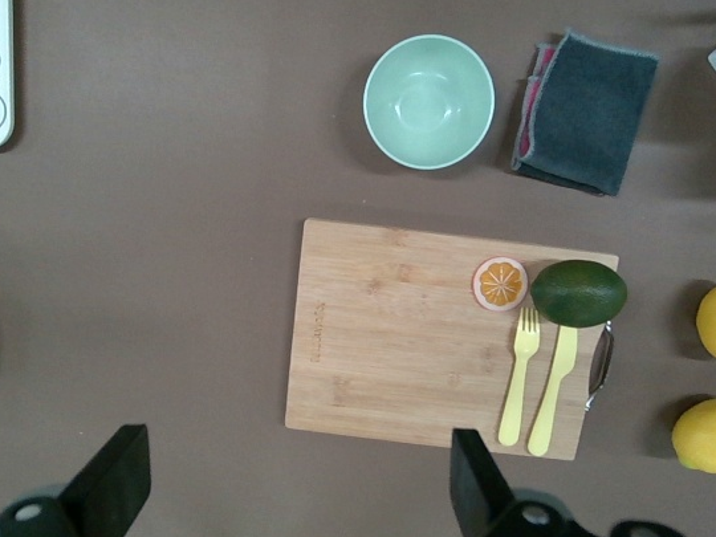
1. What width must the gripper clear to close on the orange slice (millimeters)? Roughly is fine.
56 millimetres wide.
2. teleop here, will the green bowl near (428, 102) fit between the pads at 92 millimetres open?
No.
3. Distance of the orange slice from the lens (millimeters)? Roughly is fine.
Close to 534 millimetres.
